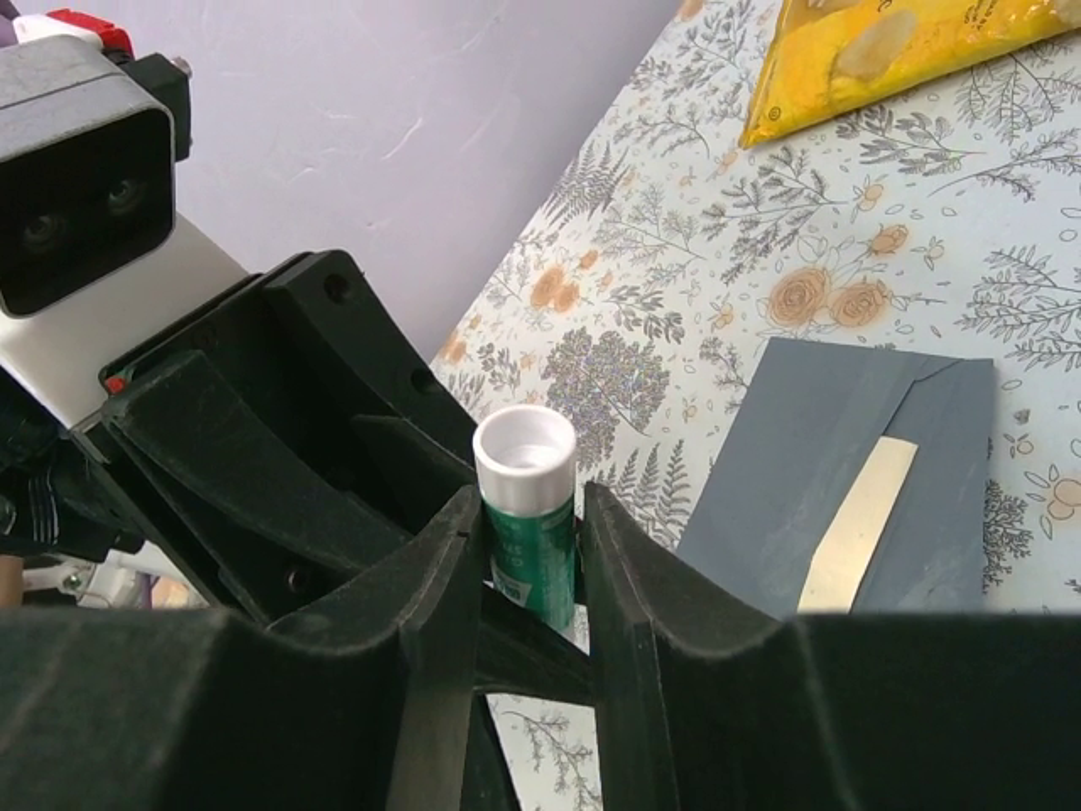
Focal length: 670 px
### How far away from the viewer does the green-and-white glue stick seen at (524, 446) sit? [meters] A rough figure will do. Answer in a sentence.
In this image, the depth of the green-and-white glue stick seen at (524, 446) is roughly 0.13 m.

